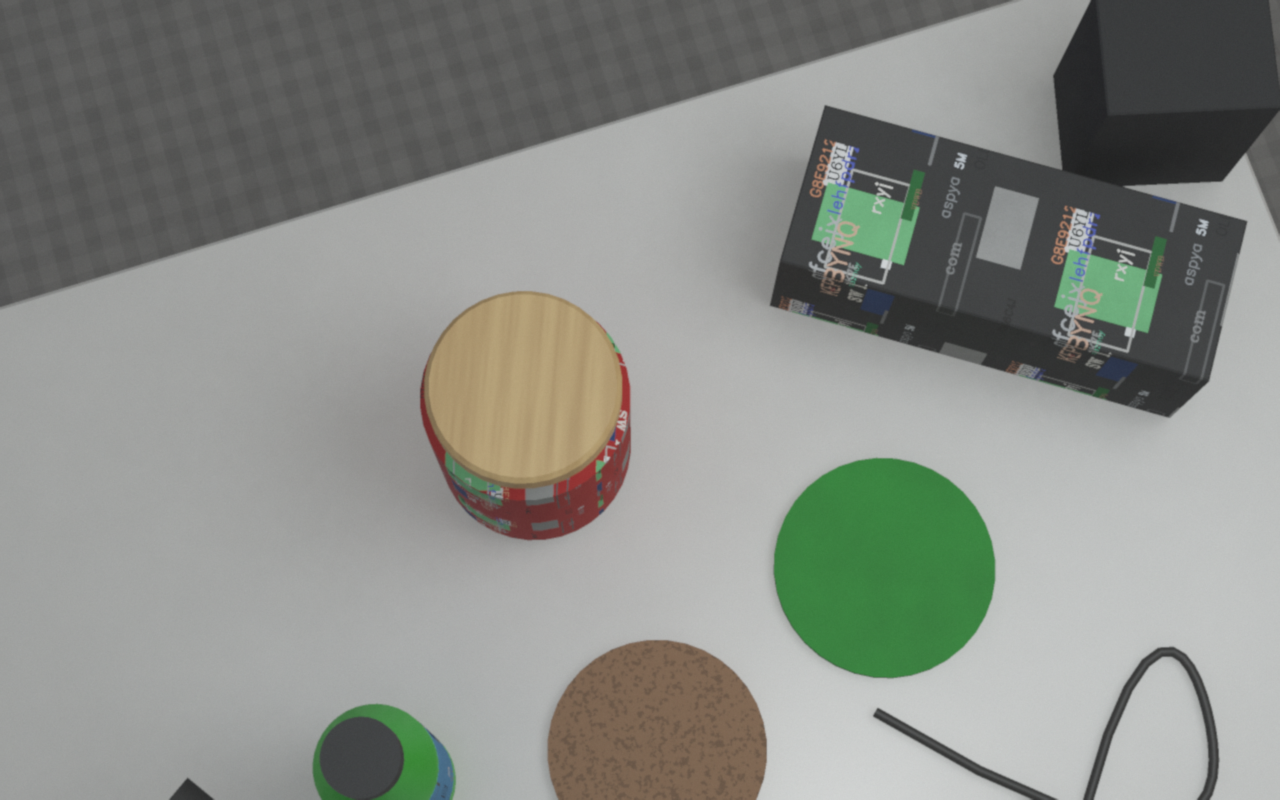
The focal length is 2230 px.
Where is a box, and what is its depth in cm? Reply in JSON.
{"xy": [1008, 263], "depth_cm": 94.7}
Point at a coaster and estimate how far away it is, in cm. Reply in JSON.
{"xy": [884, 568], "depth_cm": 98.6}
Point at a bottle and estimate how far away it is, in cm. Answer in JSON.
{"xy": [381, 758], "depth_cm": 82.4}
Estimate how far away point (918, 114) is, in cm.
103.9
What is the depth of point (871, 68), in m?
1.04
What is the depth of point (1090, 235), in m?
0.95
